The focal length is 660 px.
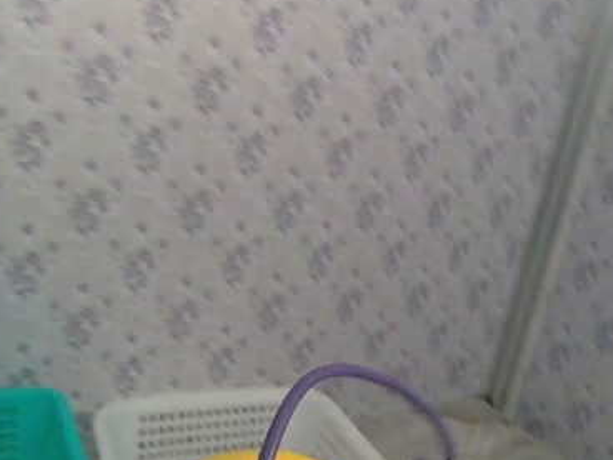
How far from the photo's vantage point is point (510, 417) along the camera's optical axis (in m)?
1.05

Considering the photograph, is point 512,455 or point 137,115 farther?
point 512,455

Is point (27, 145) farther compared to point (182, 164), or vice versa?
point (182, 164)

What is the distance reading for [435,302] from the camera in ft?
3.09

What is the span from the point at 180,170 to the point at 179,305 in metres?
0.16

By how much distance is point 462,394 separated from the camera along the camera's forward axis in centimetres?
104.1

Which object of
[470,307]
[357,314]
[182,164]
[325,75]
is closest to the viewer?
[182,164]

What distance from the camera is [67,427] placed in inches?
23.52

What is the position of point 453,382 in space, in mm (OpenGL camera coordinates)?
(224, -234, -1021)

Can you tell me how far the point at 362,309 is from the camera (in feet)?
2.86

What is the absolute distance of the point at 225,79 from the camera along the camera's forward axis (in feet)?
2.20

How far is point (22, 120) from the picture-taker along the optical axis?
22.81 inches

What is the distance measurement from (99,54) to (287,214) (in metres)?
0.28

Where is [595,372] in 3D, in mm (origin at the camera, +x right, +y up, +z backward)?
(398, -198, -936)

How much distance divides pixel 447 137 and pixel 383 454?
410 millimetres

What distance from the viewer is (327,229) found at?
801 millimetres

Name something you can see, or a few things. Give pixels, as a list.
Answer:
- thin purple strand (348, 372)

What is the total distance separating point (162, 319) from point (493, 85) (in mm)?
512
